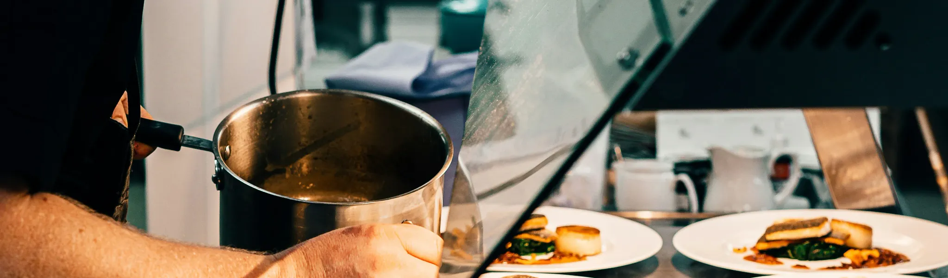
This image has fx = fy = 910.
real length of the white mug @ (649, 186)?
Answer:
0.12 m.
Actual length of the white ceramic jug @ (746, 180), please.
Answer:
0.13 m.
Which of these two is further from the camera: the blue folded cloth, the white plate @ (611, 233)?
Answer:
The blue folded cloth.
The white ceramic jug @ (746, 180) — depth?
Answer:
1.24 m.
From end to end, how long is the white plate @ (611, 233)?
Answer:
0.24 m.
